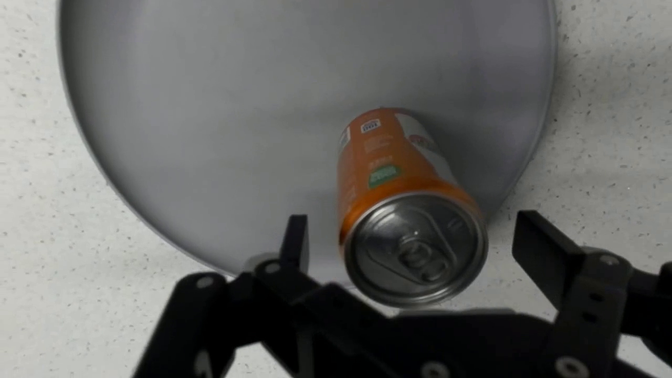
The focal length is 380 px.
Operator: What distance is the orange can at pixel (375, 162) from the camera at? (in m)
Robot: About 0.159 meters
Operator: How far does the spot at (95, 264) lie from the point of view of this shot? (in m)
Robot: About 0.283 meters
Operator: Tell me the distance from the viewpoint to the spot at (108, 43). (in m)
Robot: About 0.209 meters
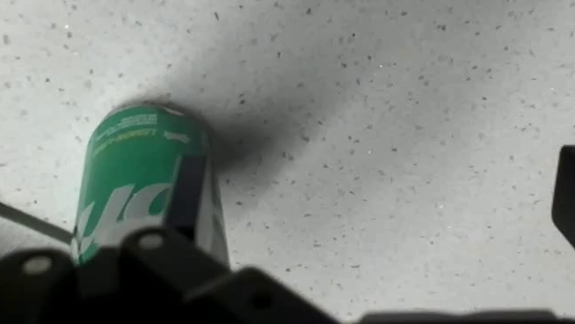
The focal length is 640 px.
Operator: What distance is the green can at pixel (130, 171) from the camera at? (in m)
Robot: About 0.235 meters
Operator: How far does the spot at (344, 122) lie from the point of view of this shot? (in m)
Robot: About 0.305 meters
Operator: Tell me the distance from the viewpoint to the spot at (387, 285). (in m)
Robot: About 0.373 meters
